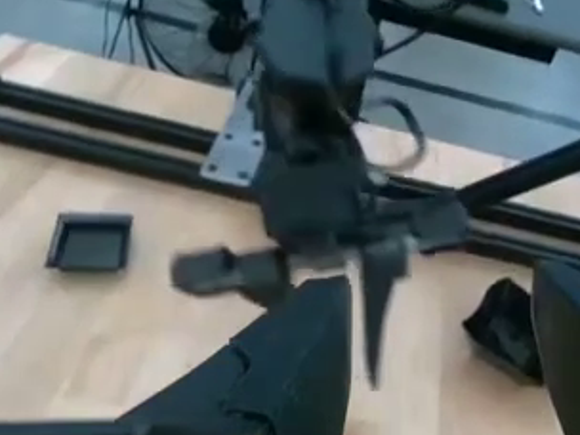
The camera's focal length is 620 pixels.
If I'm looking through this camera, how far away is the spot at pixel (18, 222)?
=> It's 57.9 centimeters away.
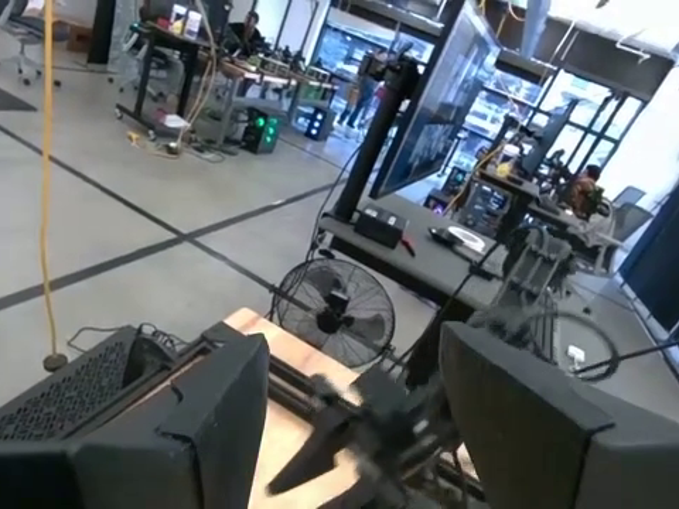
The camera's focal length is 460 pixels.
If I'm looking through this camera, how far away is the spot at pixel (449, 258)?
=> It's 118.0 centimeters away.
